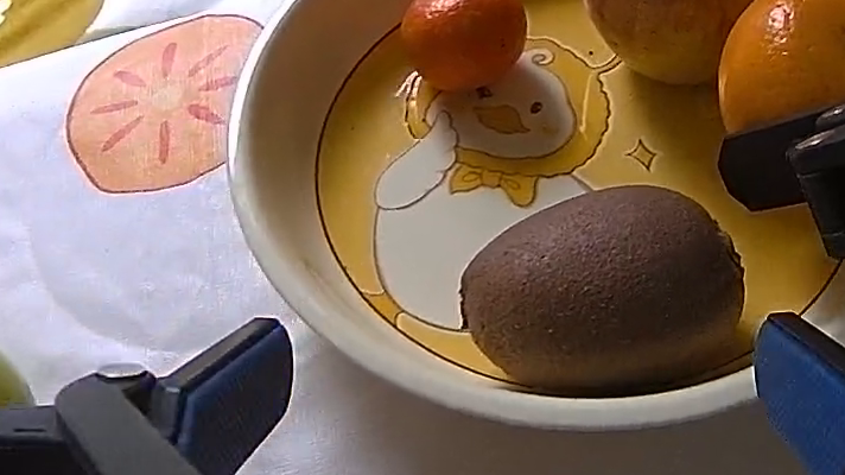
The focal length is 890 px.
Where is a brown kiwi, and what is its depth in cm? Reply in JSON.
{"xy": [614, 290], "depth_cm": 18.8}
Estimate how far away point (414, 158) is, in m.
0.259
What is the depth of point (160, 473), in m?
0.077
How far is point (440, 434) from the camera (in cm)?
20.7
